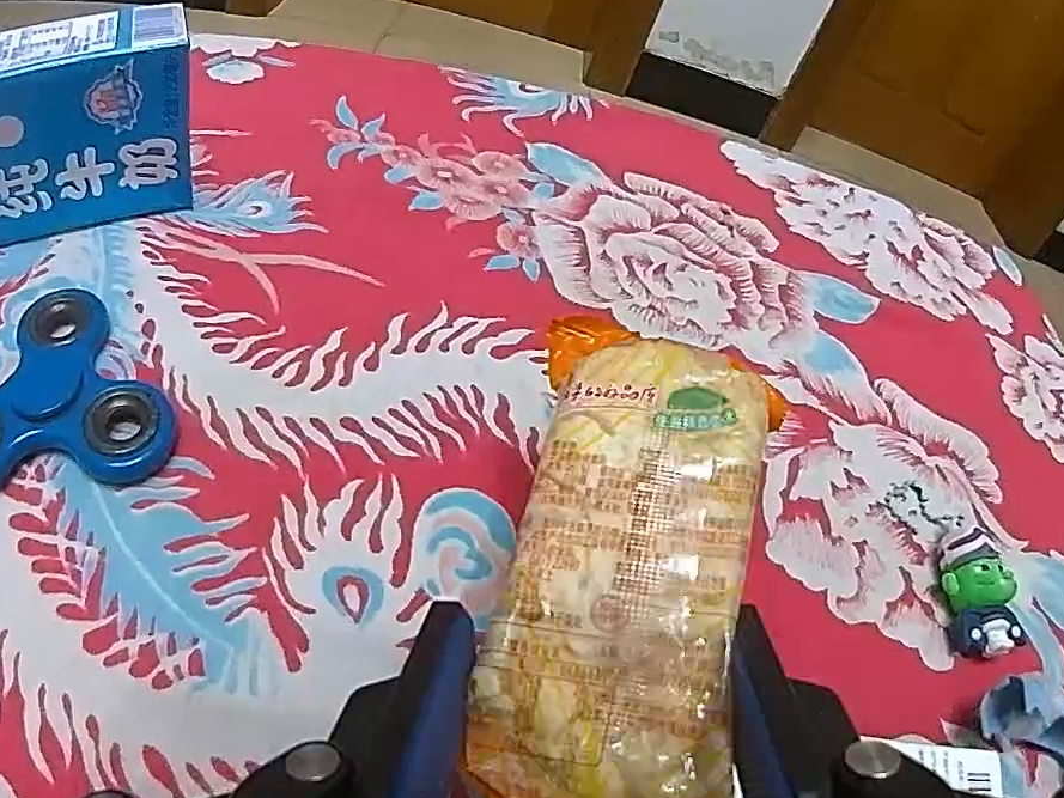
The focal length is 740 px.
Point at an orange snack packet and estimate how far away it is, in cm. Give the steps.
Location: (631, 577)
Opposite edges: (499, 593), (736, 618)
Span in the image = sqrt((736 - 499)**2 + (618 - 593)**2) = 238 px
Real span ~ 3.9 cm
Distance from the camera = focal length * real span / span in the image = 740 * 3.9 / 238 = 12.1 cm
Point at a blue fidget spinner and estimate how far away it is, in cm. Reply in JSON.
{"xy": [50, 408], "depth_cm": 14.7}
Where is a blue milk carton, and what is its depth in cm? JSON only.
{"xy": [44, 126], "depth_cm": 16.0}
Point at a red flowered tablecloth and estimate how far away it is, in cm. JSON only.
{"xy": [229, 505], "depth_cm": 16.2}
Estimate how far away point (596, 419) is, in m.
0.134
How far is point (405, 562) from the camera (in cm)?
17.0
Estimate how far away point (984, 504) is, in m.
0.256
